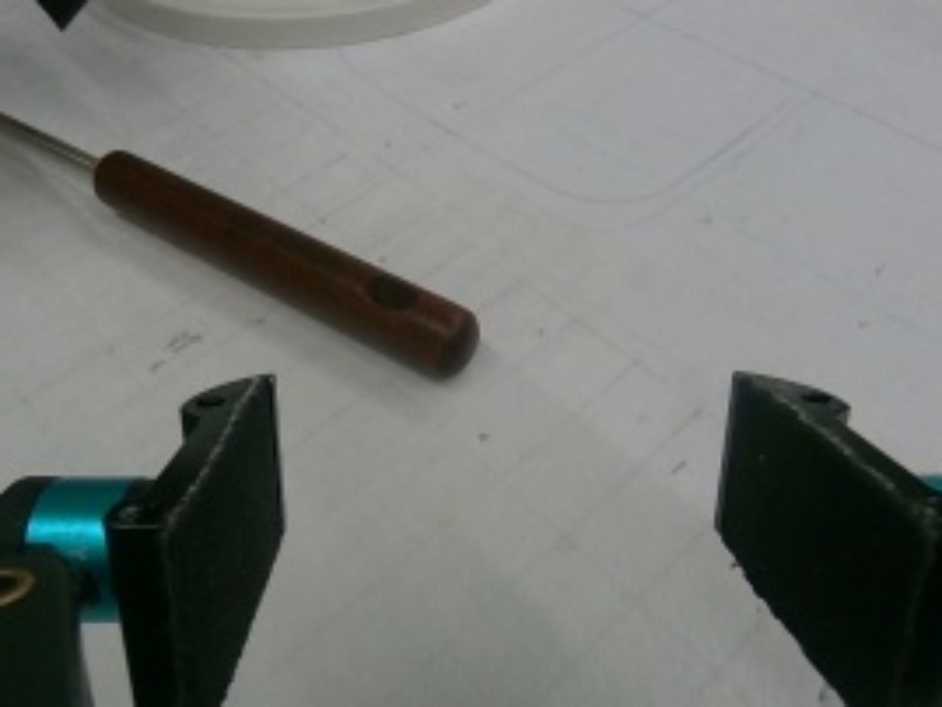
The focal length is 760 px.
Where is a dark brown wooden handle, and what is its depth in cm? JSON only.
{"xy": [393, 316], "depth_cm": 18.2}
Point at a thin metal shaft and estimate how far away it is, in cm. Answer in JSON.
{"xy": [19, 127], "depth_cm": 25.0}
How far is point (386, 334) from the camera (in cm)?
18.4
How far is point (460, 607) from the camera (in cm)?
15.3
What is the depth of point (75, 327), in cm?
20.4
